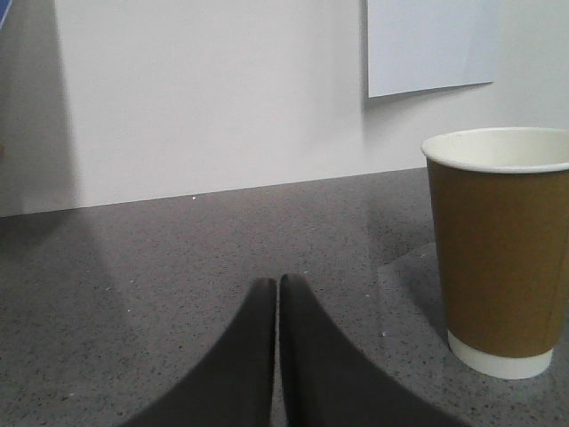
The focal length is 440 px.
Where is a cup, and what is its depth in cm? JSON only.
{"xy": [499, 248], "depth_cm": 22.2}
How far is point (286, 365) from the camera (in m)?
0.101
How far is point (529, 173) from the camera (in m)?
0.200
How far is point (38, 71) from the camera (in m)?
0.605
